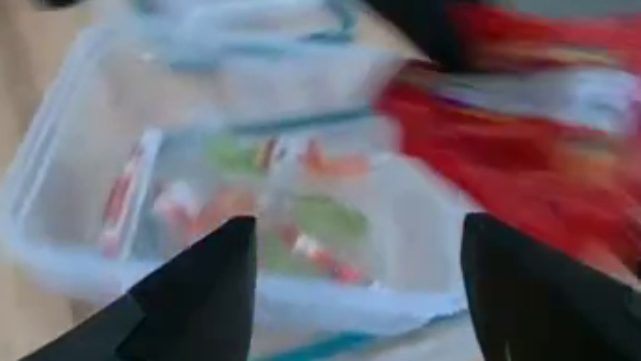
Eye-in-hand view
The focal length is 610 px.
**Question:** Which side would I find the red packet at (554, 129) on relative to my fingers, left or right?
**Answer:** right

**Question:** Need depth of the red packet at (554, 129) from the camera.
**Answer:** 14.1 cm

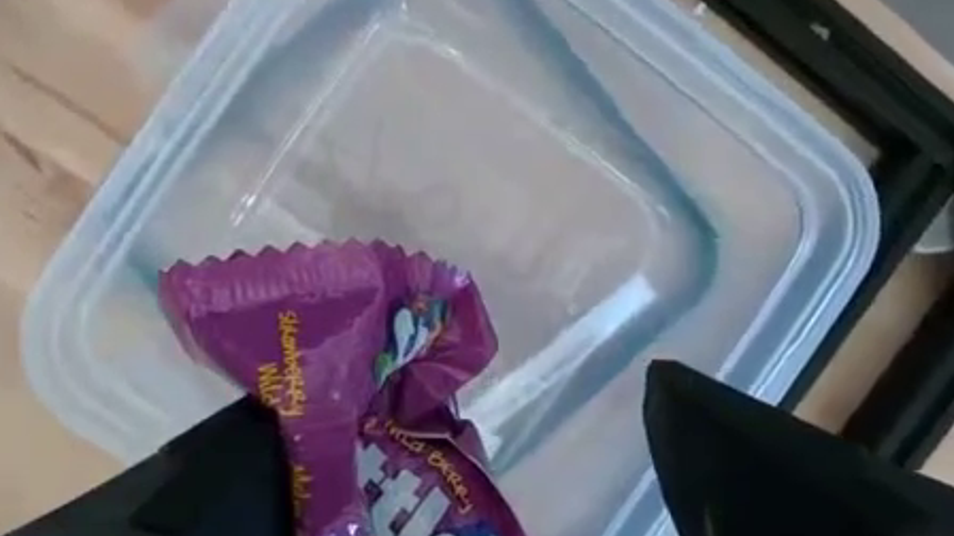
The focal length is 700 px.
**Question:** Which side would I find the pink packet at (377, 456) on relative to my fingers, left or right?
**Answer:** left

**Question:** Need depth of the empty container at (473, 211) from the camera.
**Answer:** 23.8 cm

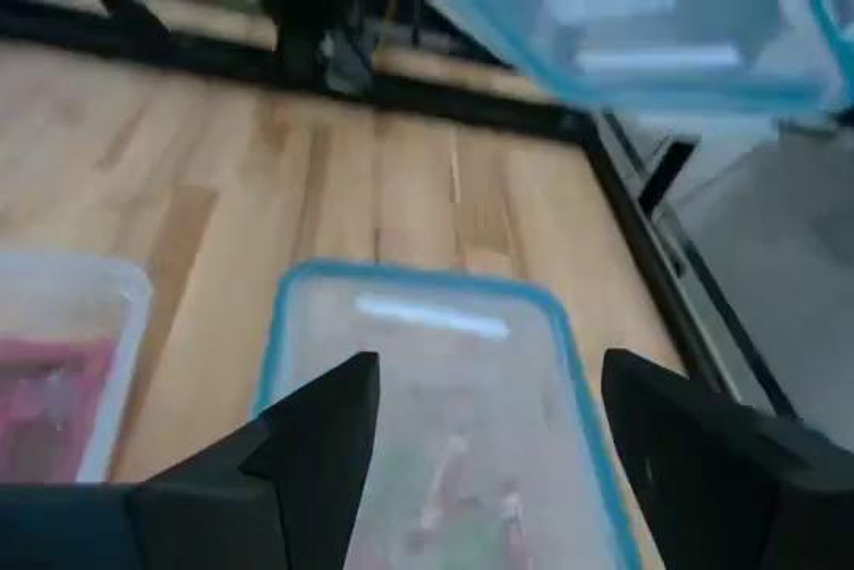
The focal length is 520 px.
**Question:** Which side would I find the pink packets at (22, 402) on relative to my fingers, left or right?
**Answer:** left

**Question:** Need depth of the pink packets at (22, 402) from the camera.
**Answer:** 28.5 cm

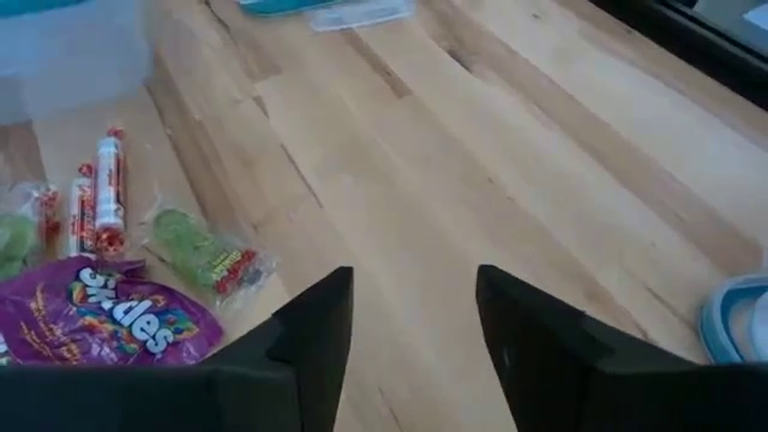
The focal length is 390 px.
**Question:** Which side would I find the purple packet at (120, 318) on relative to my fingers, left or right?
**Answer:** left

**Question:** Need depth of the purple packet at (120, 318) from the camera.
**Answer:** 16.6 cm

